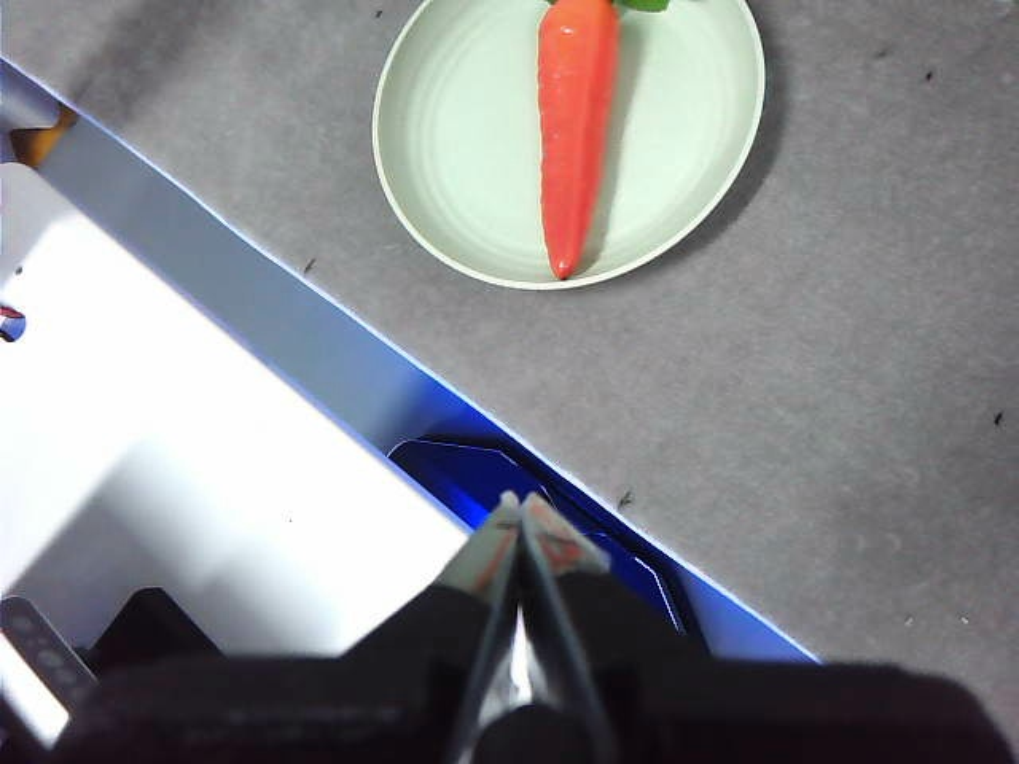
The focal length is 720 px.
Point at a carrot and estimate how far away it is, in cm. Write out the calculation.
Position in the image: (577, 129)
Edges: (540, 140), (605, 140)
Size in pixels = 605 − 540 = 65 px
Physical size ≈ 3.2 cm
Depth = focal length × physical size / size in pixels = 720 × 3.2 / 65 = 35.4 cm
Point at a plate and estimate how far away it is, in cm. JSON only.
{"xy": [464, 144], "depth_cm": 39.2}
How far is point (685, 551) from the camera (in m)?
0.328
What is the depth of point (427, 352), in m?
0.377
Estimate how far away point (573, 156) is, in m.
0.342
